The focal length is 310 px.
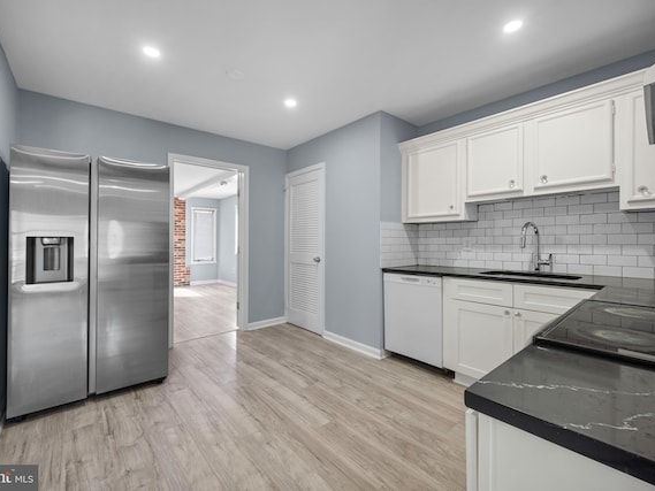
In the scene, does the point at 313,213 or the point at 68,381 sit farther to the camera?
the point at 313,213

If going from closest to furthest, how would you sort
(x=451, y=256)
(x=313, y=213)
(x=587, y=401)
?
(x=587, y=401) < (x=451, y=256) < (x=313, y=213)

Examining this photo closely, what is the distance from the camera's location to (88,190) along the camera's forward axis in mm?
2223

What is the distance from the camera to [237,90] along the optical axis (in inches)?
107

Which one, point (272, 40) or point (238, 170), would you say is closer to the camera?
point (272, 40)

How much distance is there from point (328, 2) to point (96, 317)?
8.56 feet

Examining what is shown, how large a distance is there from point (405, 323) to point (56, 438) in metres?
2.62

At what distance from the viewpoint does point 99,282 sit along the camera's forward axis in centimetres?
228

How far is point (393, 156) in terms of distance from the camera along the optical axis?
325 cm

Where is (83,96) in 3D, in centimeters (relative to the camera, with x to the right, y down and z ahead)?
(-220, -135, 278)

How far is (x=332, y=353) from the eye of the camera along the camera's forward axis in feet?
10.6

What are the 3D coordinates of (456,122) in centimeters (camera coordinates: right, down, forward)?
(132, -126, 318)

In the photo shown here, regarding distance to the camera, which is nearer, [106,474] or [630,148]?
[106,474]

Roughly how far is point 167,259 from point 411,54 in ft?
8.05

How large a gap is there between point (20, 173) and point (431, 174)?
10.6 feet

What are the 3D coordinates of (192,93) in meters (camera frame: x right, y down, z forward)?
(-1.21, -1.36, 2.76)

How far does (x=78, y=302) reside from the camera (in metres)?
2.18

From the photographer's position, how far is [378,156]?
10.2 ft

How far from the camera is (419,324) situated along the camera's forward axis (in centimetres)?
281

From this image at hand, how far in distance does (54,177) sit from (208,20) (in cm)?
147

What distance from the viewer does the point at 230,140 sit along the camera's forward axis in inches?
153

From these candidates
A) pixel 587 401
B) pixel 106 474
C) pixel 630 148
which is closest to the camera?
pixel 587 401

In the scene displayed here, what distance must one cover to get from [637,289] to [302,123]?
10.1 ft
